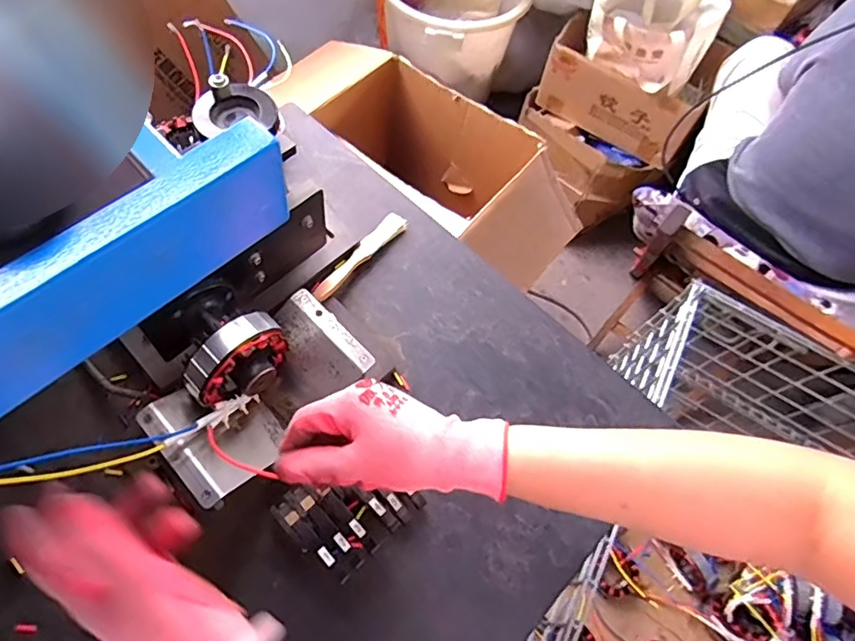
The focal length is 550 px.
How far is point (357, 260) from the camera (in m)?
0.599
